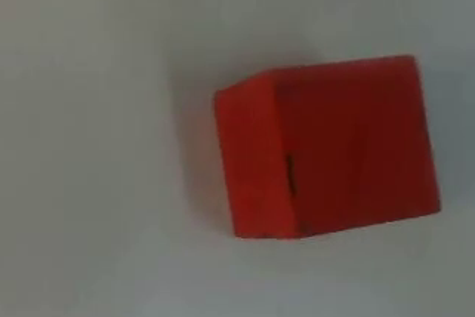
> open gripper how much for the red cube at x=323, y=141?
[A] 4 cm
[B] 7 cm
[B]
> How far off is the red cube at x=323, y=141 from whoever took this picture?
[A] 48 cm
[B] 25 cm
[B]
